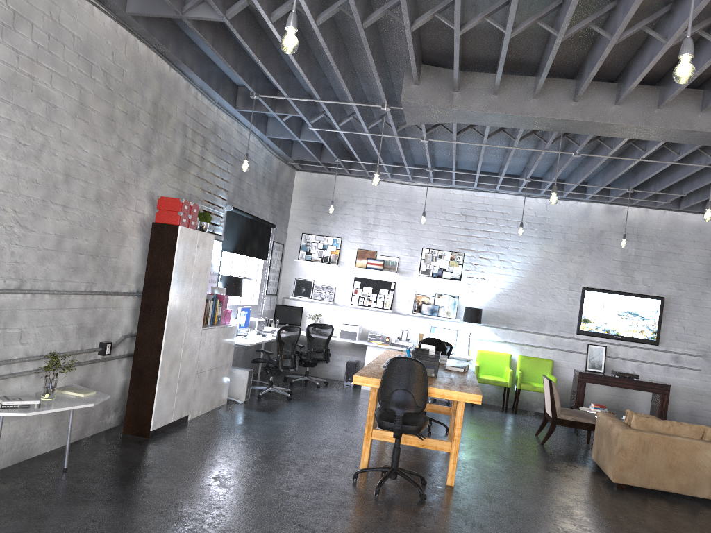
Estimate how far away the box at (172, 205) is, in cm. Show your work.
Endpoints: (157, 202), (190, 207)
Physical size ~ 32.7 cm
Size in pixels = sqrt((190 - 157)**2 + (207 - 202)**2) = 33 px
Focal length ~ 620 px
Distance = focal length * physical size / size in pixels = 620 * 32.7 / 33 = 614.4 cm
